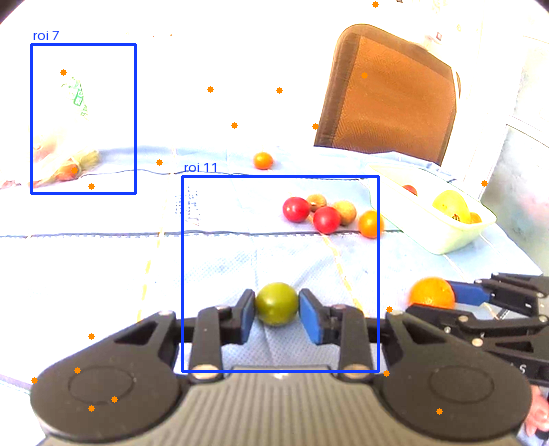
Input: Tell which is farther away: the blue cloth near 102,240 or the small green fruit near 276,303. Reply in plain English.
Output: The blue cloth, by depth.
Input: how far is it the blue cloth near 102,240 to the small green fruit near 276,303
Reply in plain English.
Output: It's about 6.7 inches.
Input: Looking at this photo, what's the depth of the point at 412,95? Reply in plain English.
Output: The camera is 17.1 inches from the point at 412,95.
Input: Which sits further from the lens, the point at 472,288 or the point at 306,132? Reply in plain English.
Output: The point at 306,132 is further.
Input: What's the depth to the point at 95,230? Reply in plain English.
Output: I'd estimate 7.9 inches.
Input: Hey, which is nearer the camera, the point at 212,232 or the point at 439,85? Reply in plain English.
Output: The point at 212,232, I think.
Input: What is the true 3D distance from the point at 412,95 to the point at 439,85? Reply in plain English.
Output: roughly 3.7 inches
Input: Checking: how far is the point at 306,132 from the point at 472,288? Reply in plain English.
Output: Looks like 15.7 inches.
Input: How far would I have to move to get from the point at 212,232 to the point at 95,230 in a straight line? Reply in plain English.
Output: Best guess: 4.7 inches.
